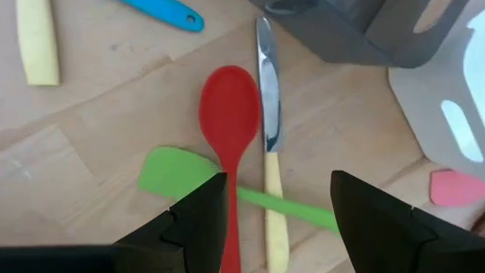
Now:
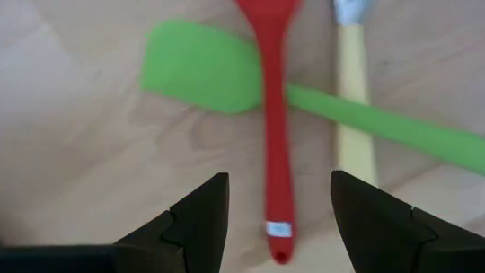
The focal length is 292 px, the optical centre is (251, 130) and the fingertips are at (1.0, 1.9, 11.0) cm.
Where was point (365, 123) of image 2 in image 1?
[282, 208]
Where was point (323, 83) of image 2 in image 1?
[257, 187]
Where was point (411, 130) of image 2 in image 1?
[305, 212]
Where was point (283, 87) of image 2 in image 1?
[236, 188]
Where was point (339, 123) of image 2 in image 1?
[267, 209]
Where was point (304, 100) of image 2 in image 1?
[247, 195]
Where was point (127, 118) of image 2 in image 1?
[124, 208]
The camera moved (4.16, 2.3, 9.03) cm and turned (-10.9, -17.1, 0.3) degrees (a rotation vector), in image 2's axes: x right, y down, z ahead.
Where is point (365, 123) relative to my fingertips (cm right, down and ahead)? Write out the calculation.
In image 1: (282, 208)
Lens distortion: small
Corrected for the turn = (282, 208) rotated by (10.9, 17.1, -0.3) degrees = (374, 154)
Parallax in y = 154 - 123 = 31 px
Pixels from centre = 154 - 130 = 24 px
Depth = (focal length · move down - pixels from centre · move ahead) / parallax = (292 · 2.3 - 24 · 9.03) / 31 = (671.6 - 216.72) / 31 = 454.88 / 31 = 14.7 cm
Right of the camera = (x - centre x) · depth / focal length = (365 - 251) · 14.7 / 292 = 5.7 cm
Down from the camera = (y - centre y) · depth / focal length = (123 - 130) · 14.7 / 292 = -0.4 cm
From the fingertips = (right, down, depth) - fingertips = (5.7, -0.4, 14.7) - (1.0, 1.9, 11.0) = (4.7, -2.3, 3.7) cm
Between the fingers? no
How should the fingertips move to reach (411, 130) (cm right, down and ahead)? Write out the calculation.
In image 1: (305, 212)
Lens distortion: small
Corrected for the turn = (305, 212) rotated by (10.9, 17.1, -0.3) degrees = (400, 159)
Parallax in y = 159 - 130 = 29 px
Pixels from centre = 159 - 130 = 29 px
Depth = (focal length · move down - pixels from centre · move ahead) / parallax = (292 · 2.3 - 29 · 9.03) / 29 = (671.6 - 261.87) / 29 = 409.73 / 29 = 14.1 cm
Right of the camera = (x - centre x) · depth / focal length = (411 - 251) · 14.1 / 292 = 7.7 cm
Down from the camera = (y - centre y) · depth / focal length = (130 - 130) · 14.1 / 292 = 0.0 cm
From the fingertips = (right, down, depth) - fingertips = (7.7, 0.0, 14.1) - (1.0, 1.9, 11.0) = (6.7, -1.9, 3.1) cm
Between the fingers? no
